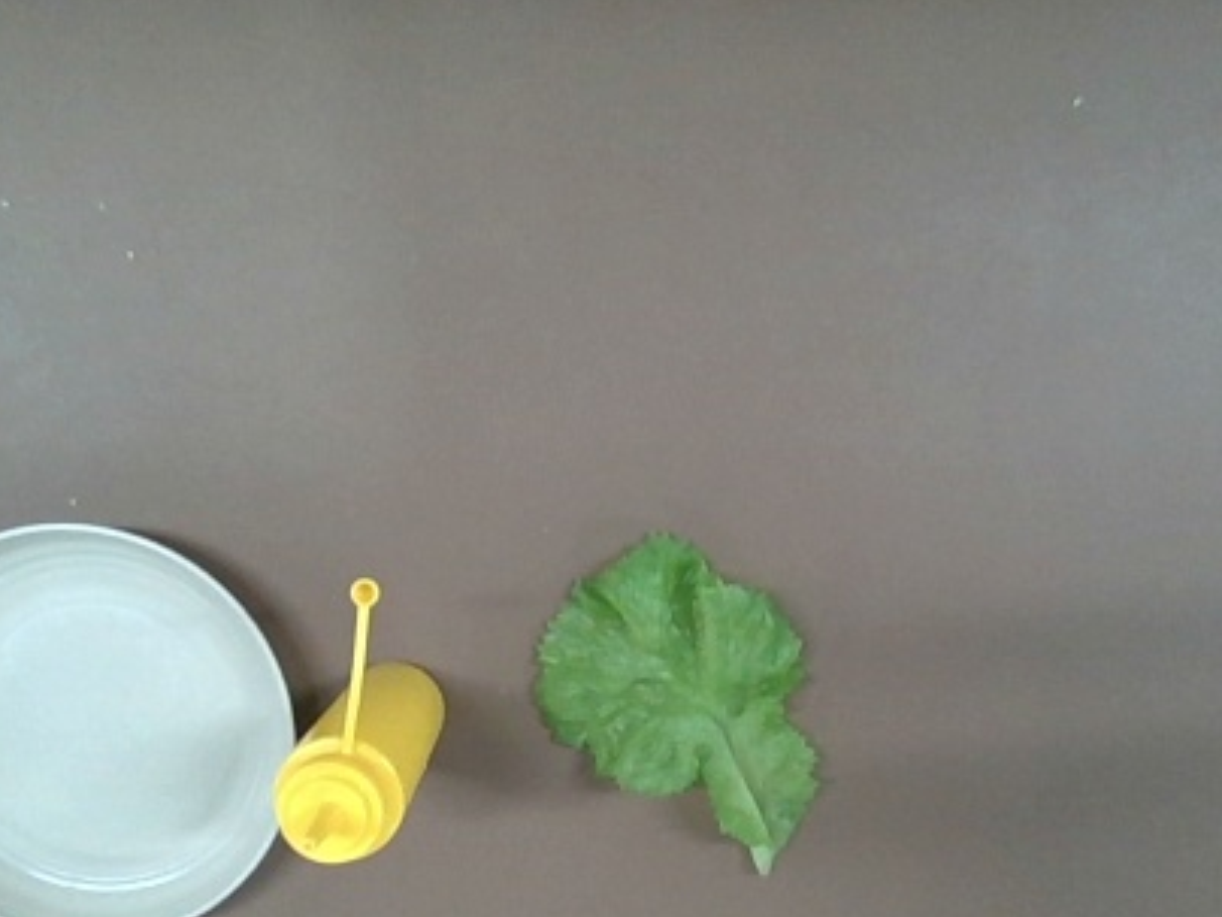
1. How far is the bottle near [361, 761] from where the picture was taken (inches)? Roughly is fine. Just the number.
17
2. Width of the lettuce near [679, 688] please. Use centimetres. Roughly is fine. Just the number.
15
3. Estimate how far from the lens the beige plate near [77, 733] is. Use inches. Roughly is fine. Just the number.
22
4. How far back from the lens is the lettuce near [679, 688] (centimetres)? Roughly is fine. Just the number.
55
